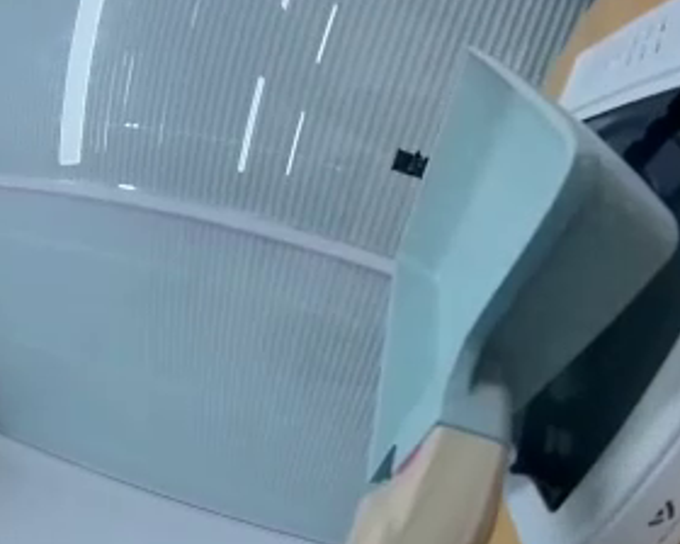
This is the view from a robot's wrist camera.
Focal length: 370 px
> What's the spatial distance between pixel (120, 137) and pixel (234, 375), in cm?
67.9 cm
> distance camera pixel (173, 231)
[cm]
89.9 cm
> What depth does the camera see pixel (336, 304) at, in cm?
89.9 cm
> How far off is pixel (173, 231) from pixel (336, 304), in cm?
44.0 cm
> How far is pixel (132, 450) from where the picture was taken, in cm?
110.0 cm
